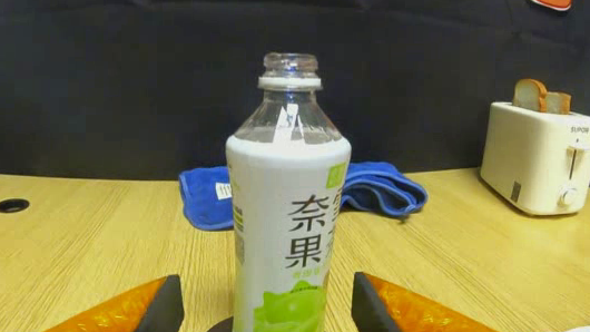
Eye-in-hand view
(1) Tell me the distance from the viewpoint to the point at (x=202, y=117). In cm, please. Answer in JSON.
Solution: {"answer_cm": 50.3}
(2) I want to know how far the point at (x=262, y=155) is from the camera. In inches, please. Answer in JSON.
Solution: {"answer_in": 5.2}
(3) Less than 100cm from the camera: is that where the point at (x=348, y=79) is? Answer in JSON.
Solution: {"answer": true}
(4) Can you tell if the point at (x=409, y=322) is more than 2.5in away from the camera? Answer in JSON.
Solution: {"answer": true}
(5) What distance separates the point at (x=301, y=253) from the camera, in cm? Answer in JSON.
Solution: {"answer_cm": 14.7}
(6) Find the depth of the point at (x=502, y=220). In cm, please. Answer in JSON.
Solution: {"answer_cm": 44.3}
